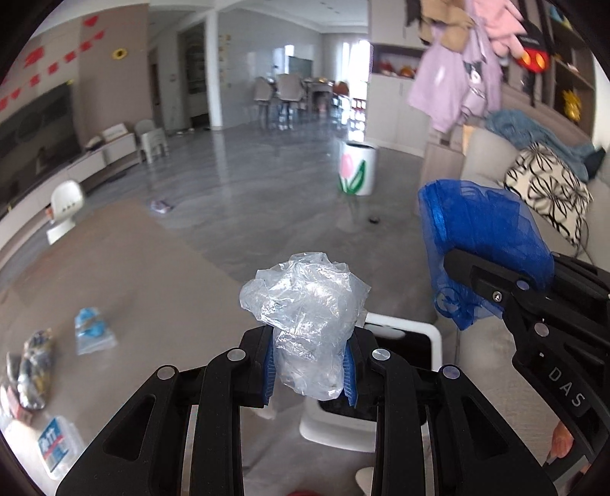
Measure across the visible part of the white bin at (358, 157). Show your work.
Physical size ≈ 20.9 cm
Edge pixels: (338, 167), (375, 169)
Size in pixels = √((375 - 338)² + (169 - 167)²) = 37 px
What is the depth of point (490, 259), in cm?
8.7
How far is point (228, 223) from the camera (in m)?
1.110
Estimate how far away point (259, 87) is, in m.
3.081
